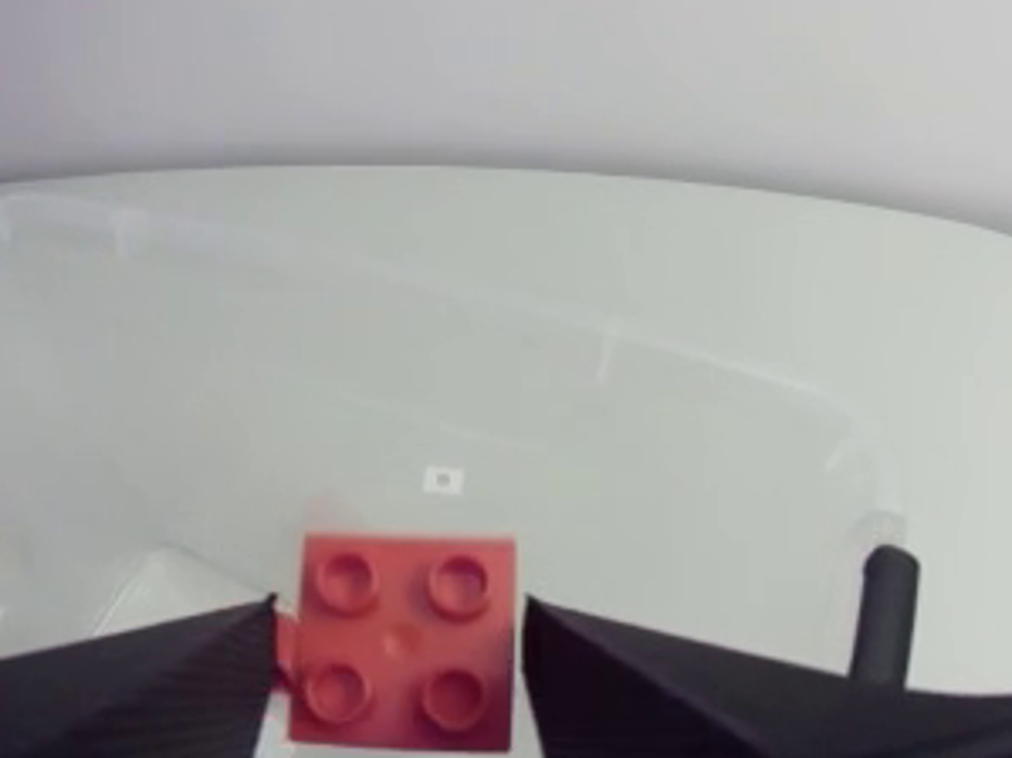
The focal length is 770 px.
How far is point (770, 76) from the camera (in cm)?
43.9
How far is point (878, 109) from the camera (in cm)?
43.4
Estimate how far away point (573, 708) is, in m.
0.099
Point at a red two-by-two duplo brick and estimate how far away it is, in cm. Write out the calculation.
Position in the image: (407, 597)
Edges: (294, 640), (511, 645)
Size in pixels = √((511 − 294)² + (645 − 640)²) = 217 px
True size ≈ 3.5 cm
Distance from the camera = focal length × true size / size in pixels = 770 × 3.5 / 217 = 12.4 cm
